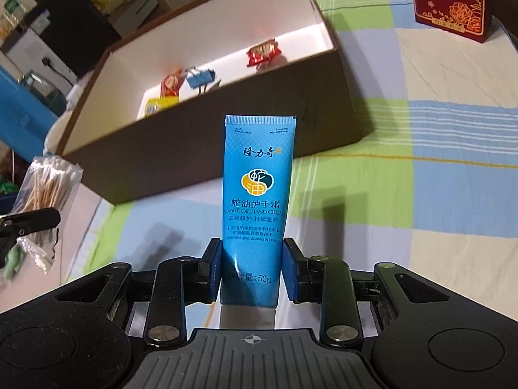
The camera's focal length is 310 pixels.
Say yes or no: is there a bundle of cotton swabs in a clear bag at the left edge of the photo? Yes, there is.
Could you tell me how long the smooth blue hand-cream tube at x=255, y=192 is in the real world? Round it. 9 cm
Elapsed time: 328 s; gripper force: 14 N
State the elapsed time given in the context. 328 s
In this picture, how far from the camera is the smooth blue hand-cream tube at x=255, y=192? Round it. 14 cm
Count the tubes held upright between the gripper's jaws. There is one tube.
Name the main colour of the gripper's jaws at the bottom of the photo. Black
